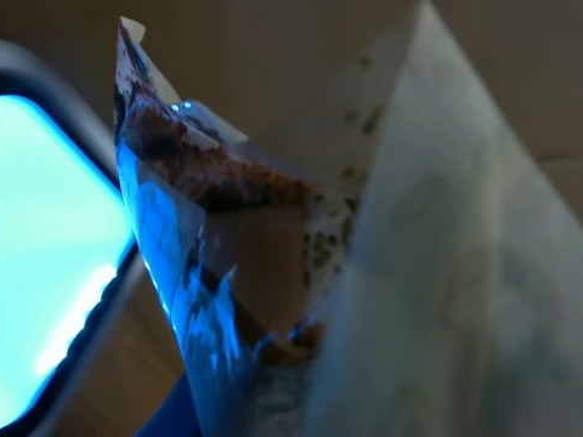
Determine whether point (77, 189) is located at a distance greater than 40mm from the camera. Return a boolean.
True
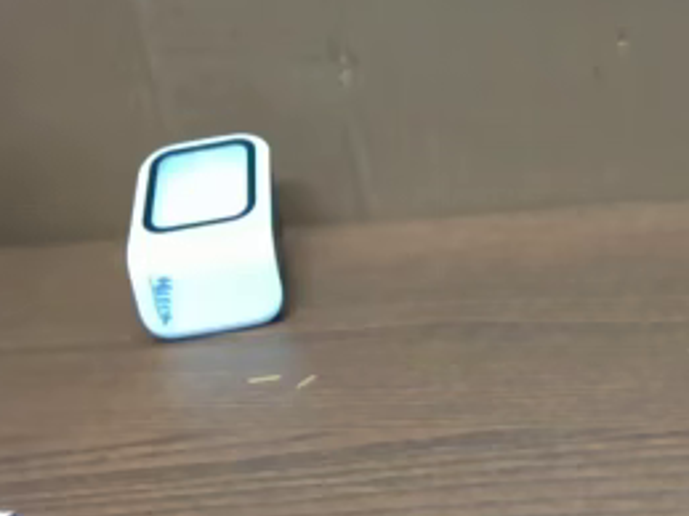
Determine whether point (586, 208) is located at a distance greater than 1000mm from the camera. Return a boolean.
False
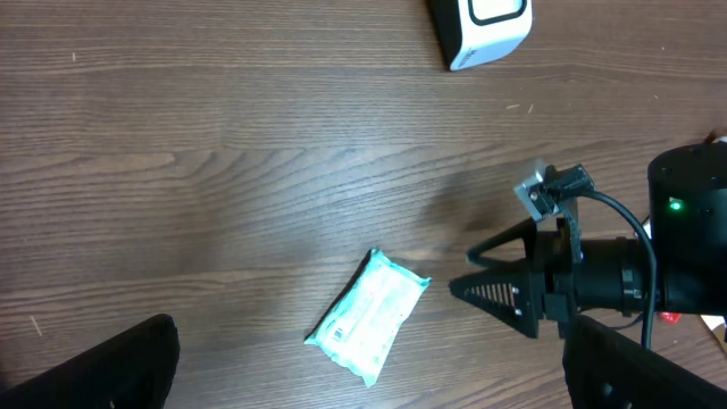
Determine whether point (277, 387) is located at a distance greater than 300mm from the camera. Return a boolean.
True
